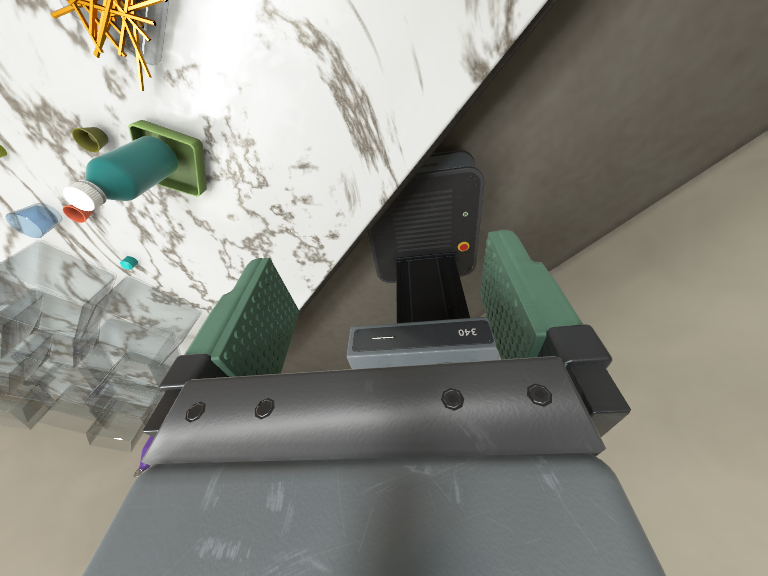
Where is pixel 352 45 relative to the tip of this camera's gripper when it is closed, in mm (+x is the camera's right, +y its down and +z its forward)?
(-39, -307, 224)

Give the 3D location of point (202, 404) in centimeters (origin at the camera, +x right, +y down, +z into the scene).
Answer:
(-4.5, 2.9, 6.8)

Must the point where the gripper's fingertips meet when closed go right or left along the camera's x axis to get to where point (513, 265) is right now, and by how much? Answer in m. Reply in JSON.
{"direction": "right", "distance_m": 0.047}

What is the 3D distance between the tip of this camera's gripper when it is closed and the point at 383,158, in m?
0.379

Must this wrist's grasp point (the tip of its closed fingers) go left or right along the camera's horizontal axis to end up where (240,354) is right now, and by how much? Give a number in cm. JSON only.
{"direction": "left", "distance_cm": 4.9}

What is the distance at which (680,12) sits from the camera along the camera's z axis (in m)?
0.854

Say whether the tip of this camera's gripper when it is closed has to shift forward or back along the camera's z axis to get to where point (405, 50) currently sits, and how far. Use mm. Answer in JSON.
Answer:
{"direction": "forward", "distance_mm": 226}

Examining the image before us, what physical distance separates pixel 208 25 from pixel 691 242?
1.632 metres

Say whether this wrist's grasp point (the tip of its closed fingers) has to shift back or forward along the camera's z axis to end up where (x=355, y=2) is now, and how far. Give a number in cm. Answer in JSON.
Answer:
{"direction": "forward", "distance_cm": 19.7}

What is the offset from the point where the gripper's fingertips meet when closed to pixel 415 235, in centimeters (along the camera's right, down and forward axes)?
(13.2, -21.2, 100.9)

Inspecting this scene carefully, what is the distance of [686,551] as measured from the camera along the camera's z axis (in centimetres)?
78.4

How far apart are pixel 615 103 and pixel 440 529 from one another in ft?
4.848

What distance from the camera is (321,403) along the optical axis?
0.063 meters

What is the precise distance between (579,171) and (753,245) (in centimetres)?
60.8

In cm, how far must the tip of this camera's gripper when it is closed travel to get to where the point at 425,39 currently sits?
38.2

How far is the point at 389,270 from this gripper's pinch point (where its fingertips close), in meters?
1.147

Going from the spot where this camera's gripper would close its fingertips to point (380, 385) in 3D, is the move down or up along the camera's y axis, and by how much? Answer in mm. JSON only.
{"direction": "down", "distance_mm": 28}

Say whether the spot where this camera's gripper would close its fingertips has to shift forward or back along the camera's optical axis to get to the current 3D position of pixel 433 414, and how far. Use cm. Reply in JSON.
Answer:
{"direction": "back", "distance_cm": 7.3}

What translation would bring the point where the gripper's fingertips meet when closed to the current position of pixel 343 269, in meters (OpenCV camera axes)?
(-0.235, -0.102, 1.477)

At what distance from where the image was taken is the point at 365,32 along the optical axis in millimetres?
346
